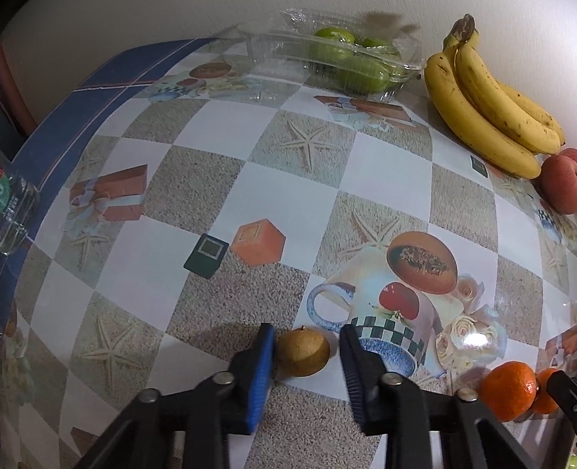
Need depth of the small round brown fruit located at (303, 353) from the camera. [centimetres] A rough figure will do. Approximately 10 cm.
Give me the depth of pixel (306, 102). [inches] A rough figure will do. Roughly 8 in.
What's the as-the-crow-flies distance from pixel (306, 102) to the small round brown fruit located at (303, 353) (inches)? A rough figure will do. Roughly 8 in in a straight line.
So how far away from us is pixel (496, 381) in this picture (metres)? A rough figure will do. I'd say 0.09 m.
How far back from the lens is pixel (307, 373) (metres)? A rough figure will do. Roughly 0.10 m.
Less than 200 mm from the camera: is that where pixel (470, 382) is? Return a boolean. true
